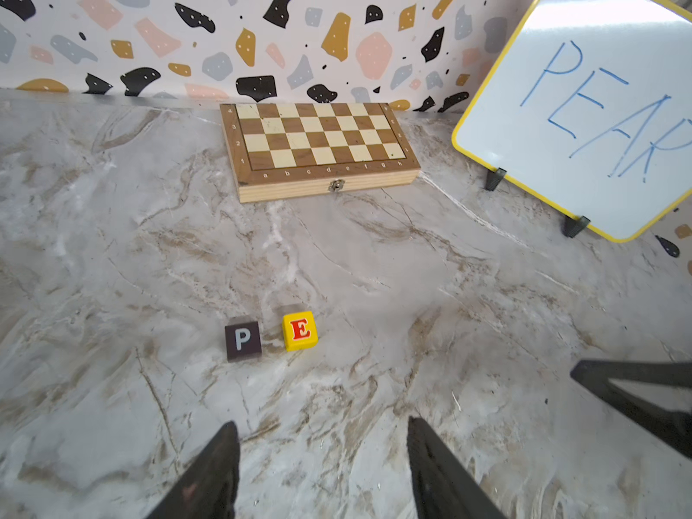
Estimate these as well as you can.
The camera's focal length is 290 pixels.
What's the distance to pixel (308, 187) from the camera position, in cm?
34.9 centimetres

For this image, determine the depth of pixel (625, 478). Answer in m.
0.317 metres

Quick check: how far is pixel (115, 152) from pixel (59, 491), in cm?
30.2 centimetres

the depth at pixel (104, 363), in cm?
22.7 centimetres

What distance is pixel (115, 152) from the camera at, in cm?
31.7 centimetres

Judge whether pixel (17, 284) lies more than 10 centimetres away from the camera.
yes

